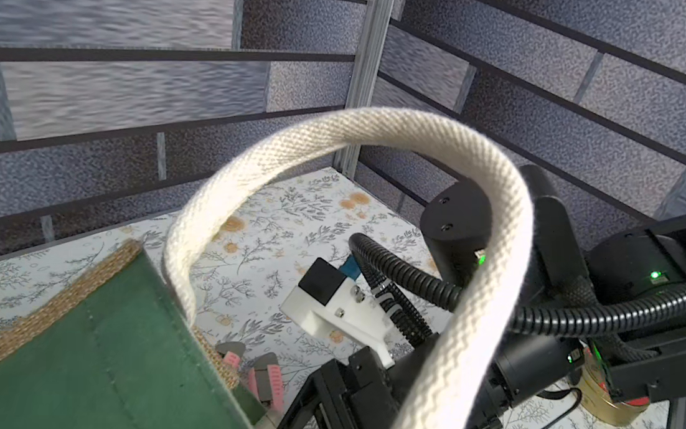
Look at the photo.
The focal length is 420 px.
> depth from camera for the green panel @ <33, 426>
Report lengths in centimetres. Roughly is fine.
About 14 centimetres from the camera.
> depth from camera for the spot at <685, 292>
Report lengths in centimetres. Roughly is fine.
About 18 centimetres from the camera.
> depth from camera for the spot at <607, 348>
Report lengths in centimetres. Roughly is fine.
About 20 centimetres from the camera.
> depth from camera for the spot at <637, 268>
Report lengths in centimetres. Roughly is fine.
About 21 centimetres from the camera.
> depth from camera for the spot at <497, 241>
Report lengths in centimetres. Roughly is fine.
About 9 centimetres from the camera.
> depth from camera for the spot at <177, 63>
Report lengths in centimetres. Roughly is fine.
About 60 centimetres from the camera.
